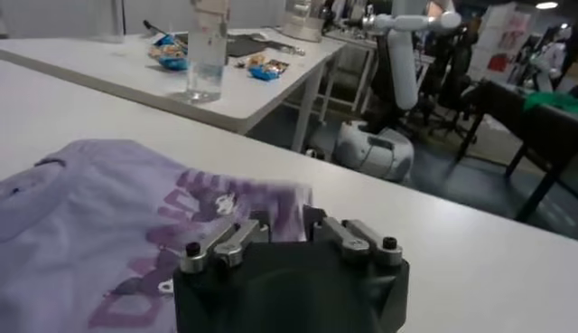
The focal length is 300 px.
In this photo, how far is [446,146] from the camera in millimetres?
3227

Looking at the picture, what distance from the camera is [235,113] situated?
0.566m

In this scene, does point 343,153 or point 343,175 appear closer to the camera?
point 343,175

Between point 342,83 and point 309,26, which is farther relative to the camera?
point 342,83

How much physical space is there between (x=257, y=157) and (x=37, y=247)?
0.886ft

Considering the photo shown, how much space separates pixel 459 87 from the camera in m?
3.298

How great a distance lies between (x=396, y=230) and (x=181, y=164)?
27.0cm

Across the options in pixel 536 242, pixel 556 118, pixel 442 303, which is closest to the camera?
pixel 442 303

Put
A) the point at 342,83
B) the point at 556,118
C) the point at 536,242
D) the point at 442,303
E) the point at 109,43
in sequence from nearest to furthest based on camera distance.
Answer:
the point at 442,303, the point at 536,242, the point at 109,43, the point at 556,118, the point at 342,83

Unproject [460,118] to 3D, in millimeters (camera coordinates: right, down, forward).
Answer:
(2045, -617, 3621)

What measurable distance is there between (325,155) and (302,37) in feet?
2.863

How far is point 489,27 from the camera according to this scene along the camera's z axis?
431.6cm

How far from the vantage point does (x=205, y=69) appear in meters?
0.565

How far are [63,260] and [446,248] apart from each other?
1.234 ft

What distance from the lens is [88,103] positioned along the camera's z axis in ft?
1.565

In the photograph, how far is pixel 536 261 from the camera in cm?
36.5

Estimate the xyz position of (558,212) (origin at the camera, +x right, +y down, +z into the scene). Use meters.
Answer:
(2.088, 0.331, 2.325)

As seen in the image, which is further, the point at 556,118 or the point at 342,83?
the point at 342,83

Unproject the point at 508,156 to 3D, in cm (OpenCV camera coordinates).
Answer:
(234.4, -13.9, 322.2)

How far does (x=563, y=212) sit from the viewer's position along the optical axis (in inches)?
92.09

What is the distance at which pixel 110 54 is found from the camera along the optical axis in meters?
0.753

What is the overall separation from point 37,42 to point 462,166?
10.034 ft

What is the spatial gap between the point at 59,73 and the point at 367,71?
361.2cm
